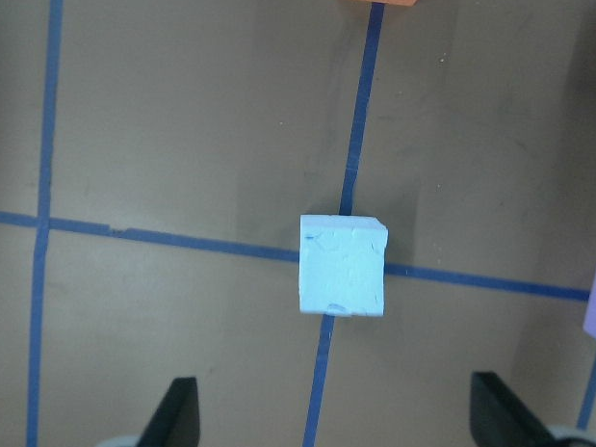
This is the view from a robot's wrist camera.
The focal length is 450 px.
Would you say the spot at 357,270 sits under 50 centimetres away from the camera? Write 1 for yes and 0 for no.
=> 1
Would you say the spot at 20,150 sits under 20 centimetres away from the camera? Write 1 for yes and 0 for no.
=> 0
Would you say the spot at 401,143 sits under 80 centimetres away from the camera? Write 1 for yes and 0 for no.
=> 1
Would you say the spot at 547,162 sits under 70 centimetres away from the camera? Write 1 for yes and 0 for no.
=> 1
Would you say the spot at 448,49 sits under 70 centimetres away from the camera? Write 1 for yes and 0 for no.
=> 1
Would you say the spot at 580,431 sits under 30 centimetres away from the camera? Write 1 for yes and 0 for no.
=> 0
